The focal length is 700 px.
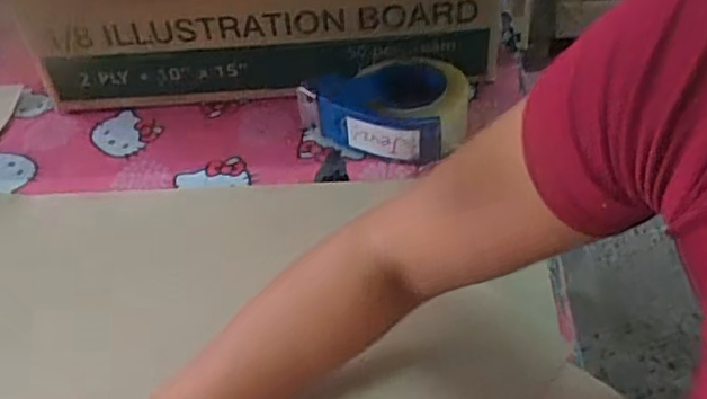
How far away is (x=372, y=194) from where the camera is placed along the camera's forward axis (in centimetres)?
66.7

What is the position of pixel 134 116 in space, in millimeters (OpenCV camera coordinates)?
(-260, -98, 831)

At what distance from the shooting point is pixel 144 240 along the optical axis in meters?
0.636

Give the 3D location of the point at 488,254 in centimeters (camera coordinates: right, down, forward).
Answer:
(8.5, 3.5, 44.1)

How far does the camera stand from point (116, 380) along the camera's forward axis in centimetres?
58.5

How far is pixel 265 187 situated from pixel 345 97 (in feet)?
0.406

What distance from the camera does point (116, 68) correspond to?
814mm

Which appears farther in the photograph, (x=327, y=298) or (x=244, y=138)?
(x=244, y=138)

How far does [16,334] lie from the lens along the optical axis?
1.853 ft

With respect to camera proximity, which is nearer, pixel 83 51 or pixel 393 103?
pixel 393 103

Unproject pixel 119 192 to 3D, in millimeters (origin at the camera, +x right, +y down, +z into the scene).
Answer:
(-243, -8, 725)

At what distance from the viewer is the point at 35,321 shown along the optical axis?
0.575 meters

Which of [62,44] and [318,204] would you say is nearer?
[318,204]

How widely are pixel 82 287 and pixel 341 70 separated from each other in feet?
1.228

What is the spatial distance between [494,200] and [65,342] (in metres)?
0.373

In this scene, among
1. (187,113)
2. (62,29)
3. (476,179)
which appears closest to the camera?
(476,179)

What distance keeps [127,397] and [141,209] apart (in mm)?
187

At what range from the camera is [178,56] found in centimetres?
79.8

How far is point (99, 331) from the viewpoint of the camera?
23.15 inches

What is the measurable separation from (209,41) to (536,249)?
48.3 cm

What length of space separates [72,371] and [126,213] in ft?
0.552

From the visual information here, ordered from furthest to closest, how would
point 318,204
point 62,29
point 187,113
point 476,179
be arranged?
point 187,113, point 62,29, point 318,204, point 476,179

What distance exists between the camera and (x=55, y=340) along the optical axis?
22.52 inches
